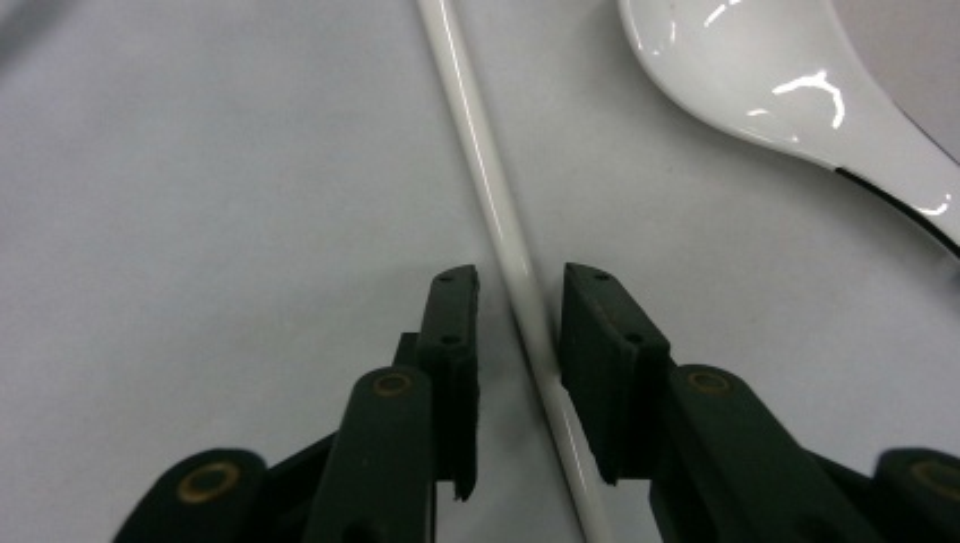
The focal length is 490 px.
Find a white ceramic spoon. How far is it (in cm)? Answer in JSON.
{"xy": [750, 62], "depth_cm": 10.3}
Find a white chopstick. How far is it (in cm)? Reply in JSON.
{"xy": [474, 121], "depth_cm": 10.8}
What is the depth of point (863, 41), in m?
0.114
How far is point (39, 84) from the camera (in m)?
0.101
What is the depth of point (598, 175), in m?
0.111
